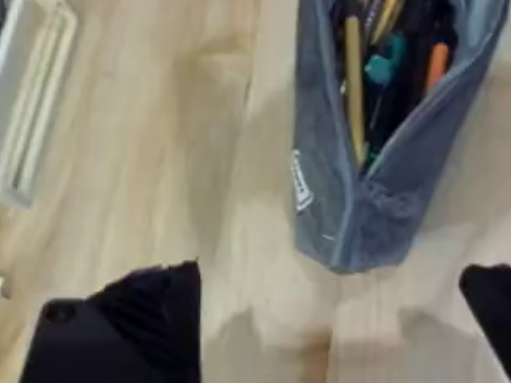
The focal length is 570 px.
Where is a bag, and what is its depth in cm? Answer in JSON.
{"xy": [361, 207], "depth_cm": 33.5}
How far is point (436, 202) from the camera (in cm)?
40.1
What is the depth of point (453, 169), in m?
0.404
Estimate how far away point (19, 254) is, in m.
0.468
